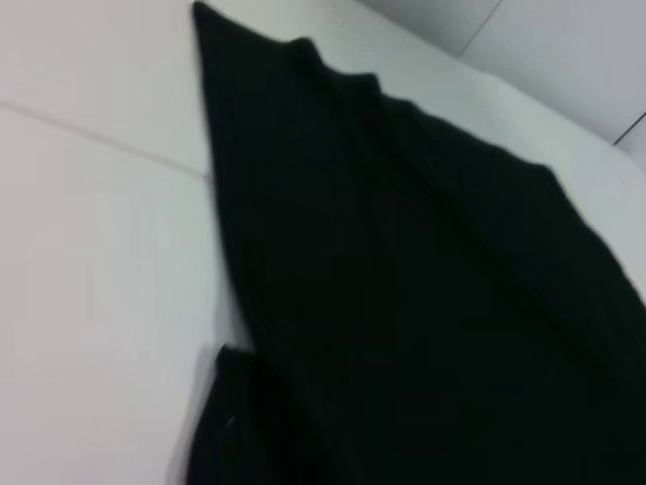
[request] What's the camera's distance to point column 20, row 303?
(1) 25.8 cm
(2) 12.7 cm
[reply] (1) 25.8 cm
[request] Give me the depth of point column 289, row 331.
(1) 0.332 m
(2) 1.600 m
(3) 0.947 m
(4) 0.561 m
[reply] (1) 0.332 m
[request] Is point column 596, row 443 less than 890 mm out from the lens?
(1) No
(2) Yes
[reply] (2) Yes
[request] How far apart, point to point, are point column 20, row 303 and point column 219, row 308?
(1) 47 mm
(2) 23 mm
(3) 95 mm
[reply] (3) 95 mm
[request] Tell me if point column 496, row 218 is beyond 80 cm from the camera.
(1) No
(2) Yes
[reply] (1) No
